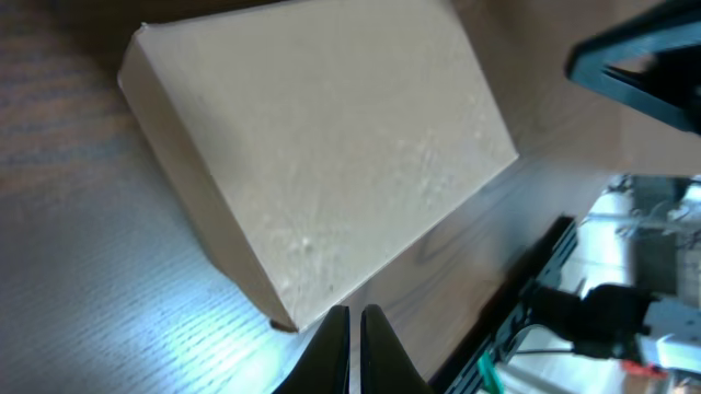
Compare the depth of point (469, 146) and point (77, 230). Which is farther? point (469, 146)
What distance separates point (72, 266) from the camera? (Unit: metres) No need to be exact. 0.21
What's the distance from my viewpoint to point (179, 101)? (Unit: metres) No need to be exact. 0.14
